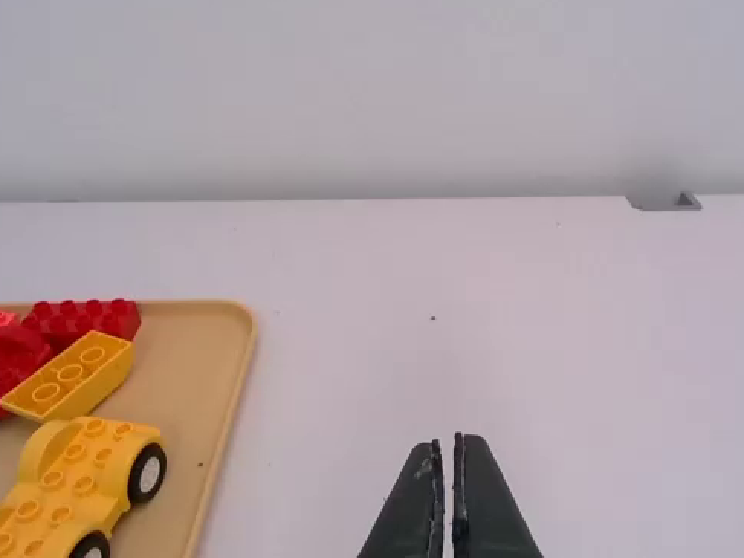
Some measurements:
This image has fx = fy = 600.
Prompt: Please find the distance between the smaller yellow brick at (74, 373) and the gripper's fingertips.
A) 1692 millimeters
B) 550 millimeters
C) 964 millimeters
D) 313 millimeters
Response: D

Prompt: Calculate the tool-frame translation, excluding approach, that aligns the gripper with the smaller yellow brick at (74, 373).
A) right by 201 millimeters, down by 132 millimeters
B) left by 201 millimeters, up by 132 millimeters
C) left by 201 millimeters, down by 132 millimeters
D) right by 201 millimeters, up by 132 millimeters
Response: C

